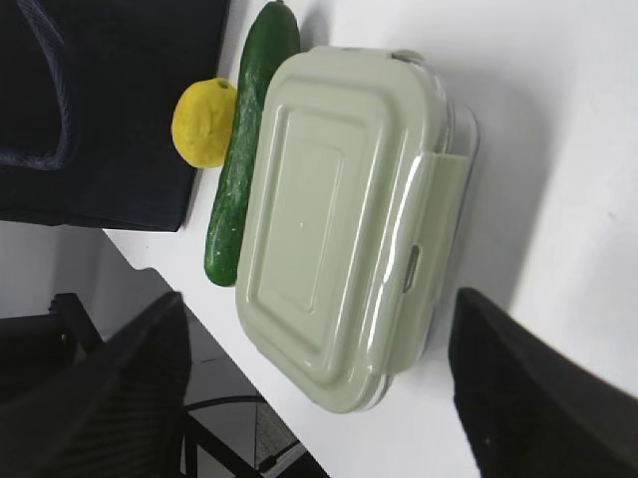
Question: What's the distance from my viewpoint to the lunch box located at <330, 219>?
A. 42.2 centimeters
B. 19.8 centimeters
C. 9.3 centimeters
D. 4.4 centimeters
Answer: B. 19.8 centimeters

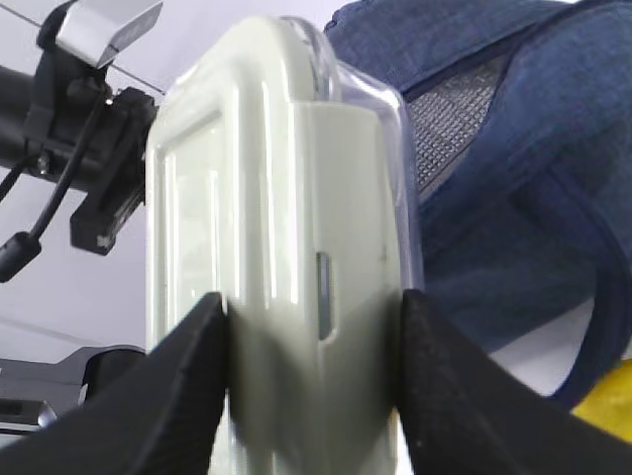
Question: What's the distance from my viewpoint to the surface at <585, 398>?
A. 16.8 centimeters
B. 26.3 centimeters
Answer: B. 26.3 centimeters

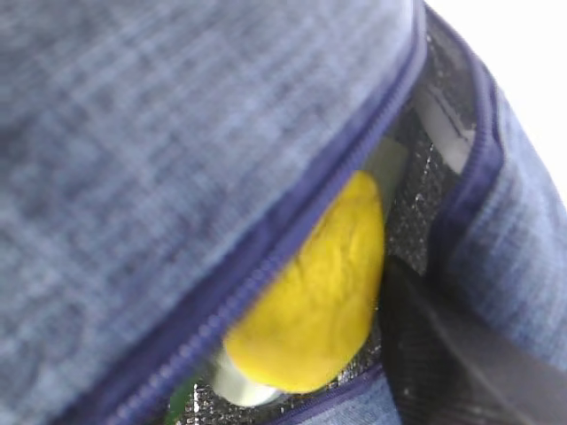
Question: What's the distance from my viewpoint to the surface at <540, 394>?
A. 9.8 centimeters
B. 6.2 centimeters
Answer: B. 6.2 centimeters

